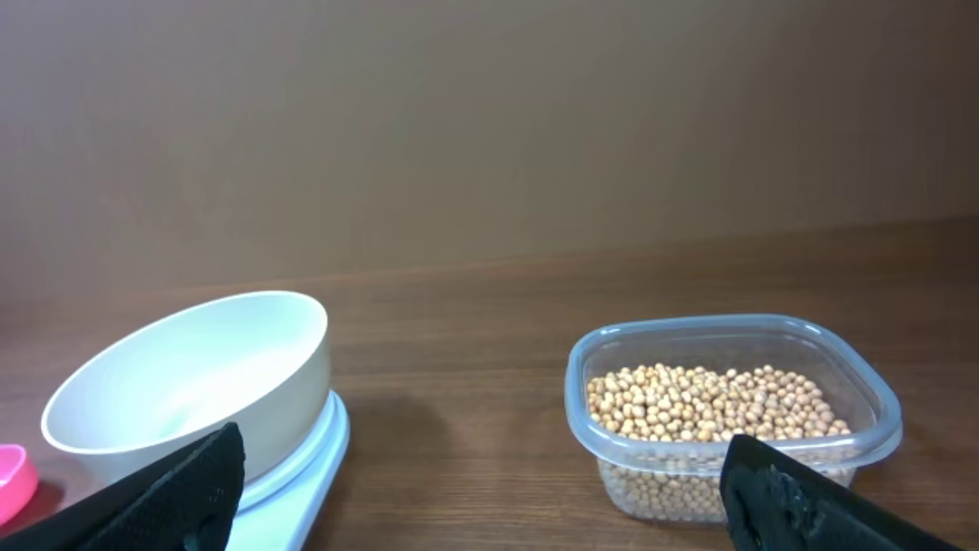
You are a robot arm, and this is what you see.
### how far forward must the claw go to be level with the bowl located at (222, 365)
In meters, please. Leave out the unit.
0.251

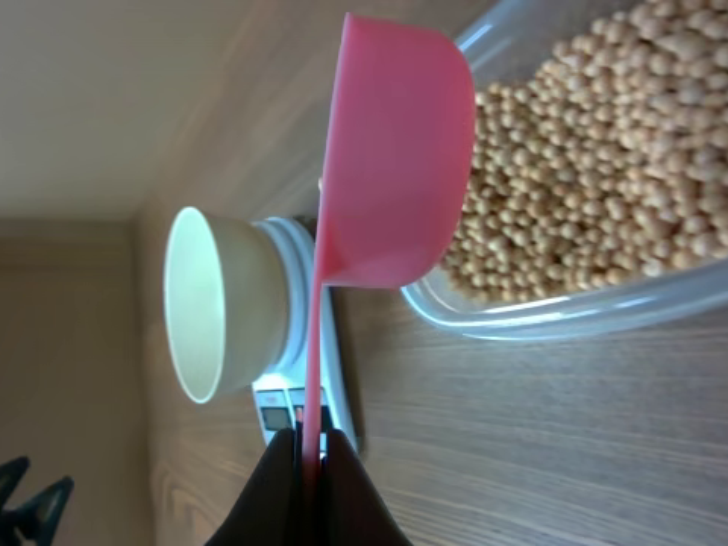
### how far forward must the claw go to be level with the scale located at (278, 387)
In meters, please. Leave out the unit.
0.306

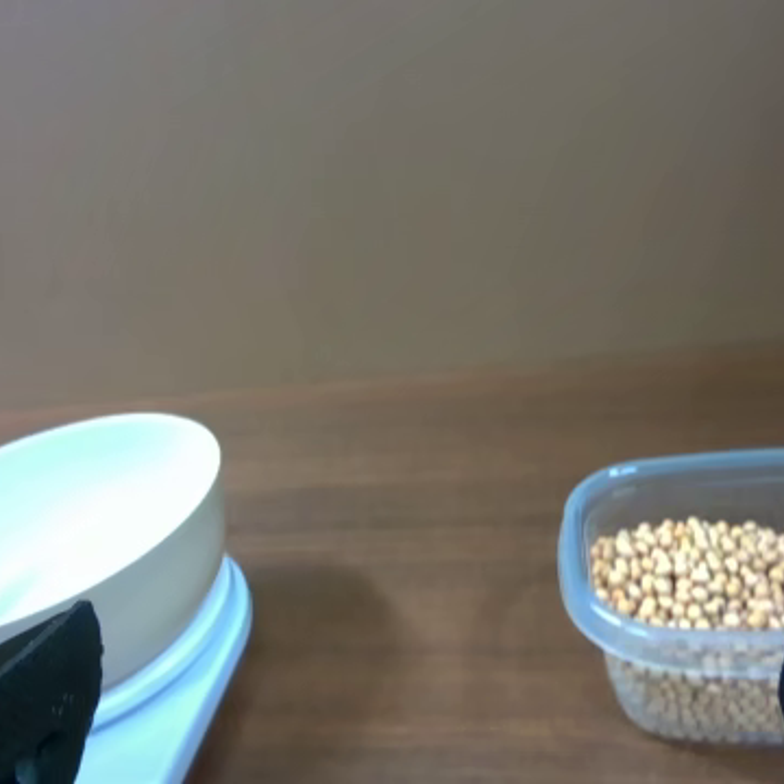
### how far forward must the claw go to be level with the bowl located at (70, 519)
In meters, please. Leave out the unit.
0.251

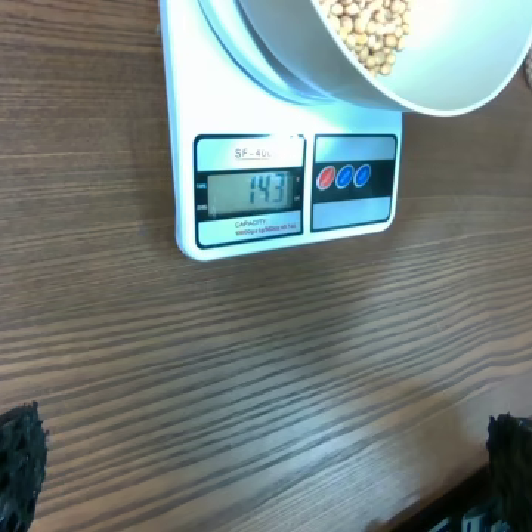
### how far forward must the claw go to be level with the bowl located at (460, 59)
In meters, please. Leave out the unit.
0.194

